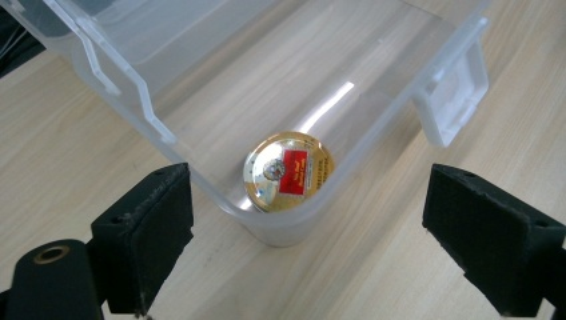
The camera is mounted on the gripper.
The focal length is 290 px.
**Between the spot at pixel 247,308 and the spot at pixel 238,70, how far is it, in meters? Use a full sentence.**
Taking depth into account, the spot at pixel 238,70 and the spot at pixel 247,308 are 0.222 meters apart.

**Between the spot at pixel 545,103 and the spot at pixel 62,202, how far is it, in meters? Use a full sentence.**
Taking depth into account, the spot at pixel 62,202 and the spot at pixel 545,103 are 0.442 meters apart.

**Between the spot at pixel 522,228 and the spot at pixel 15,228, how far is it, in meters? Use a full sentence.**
Taking depth into account, the spot at pixel 15,228 and the spot at pixel 522,228 are 0.327 meters apart.

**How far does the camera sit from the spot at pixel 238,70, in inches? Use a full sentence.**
In this image, the depth of the spot at pixel 238,70 is roughly 11.9 inches.

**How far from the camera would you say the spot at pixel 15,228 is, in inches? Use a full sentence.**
Seen from the camera, the spot at pixel 15,228 lies at a depth of 9.4 inches.

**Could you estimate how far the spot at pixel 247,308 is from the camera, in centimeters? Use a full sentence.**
The depth of the spot at pixel 247,308 is 20.4 centimeters.

